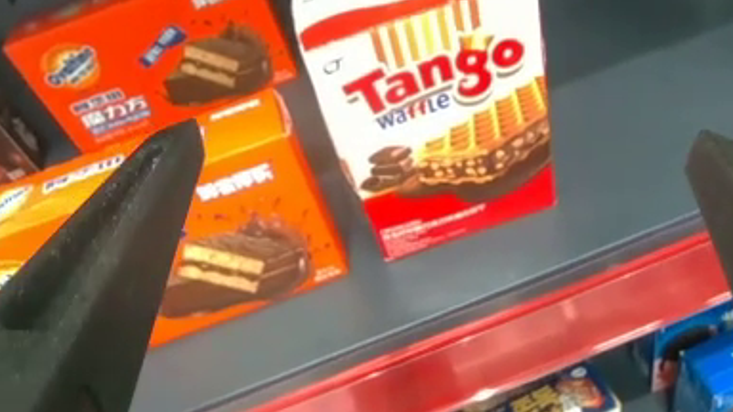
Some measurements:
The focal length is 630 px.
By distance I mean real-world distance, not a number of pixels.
The direct distance between the spot at (8,170) and the spot at (333,29) works out to 14 inches.
The z-distance from the camera to the spot at (8,170) is 19 inches.
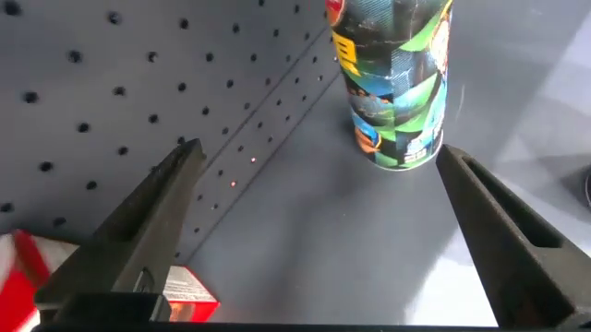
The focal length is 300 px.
The direct distance between the spot at (15,184) and the spot at (137,283) works out to 5 inches.
The z-distance from the camera to the spot at (137,283) is 3 inches.
